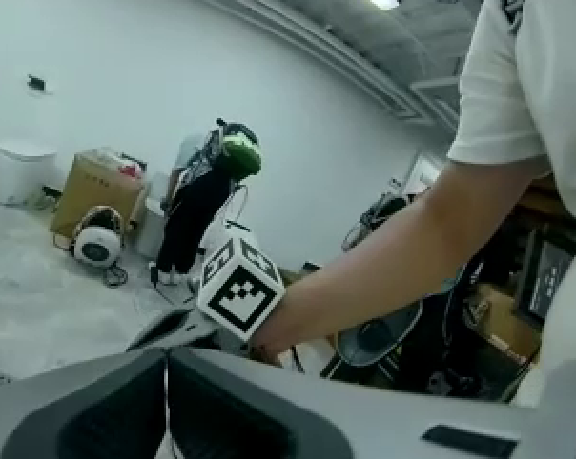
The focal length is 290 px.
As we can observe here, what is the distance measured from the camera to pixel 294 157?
3.249 metres

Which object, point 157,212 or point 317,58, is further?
point 317,58

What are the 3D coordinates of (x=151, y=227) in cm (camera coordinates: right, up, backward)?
(-109.2, 0.8, -217.5)

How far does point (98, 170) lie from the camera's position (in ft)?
5.612

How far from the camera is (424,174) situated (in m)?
4.214

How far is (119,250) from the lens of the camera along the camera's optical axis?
5.125ft

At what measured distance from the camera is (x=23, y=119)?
1801 millimetres

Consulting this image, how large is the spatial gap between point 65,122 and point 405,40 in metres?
3.410

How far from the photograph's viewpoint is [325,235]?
3.755 meters

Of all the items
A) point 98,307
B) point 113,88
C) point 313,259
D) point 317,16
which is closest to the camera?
point 98,307

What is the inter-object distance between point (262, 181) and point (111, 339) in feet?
7.640

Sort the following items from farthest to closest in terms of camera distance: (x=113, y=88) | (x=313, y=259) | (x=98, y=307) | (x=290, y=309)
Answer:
(x=313, y=259) → (x=113, y=88) → (x=98, y=307) → (x=290, y=309)

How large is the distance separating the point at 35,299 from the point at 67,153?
5.863 feet

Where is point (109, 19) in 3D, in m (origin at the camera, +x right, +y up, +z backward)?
(-1.483, 2.023, -1.949)

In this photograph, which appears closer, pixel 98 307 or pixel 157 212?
pixel 98 307

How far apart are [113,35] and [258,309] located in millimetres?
2977

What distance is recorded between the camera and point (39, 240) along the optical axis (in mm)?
1423

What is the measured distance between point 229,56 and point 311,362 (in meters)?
2.843

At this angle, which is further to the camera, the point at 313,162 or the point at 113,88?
the point at 313,162

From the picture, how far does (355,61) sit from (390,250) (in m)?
3.068

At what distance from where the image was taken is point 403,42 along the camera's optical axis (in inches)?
106.74

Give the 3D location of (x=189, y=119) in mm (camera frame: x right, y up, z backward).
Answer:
(-900, 1099, -2602)

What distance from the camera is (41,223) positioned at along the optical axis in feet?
5.282
